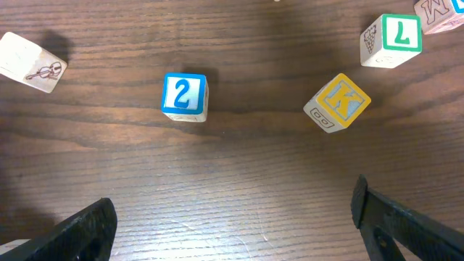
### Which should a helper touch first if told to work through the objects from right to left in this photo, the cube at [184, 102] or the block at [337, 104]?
the block

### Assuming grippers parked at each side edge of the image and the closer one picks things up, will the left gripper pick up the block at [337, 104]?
no

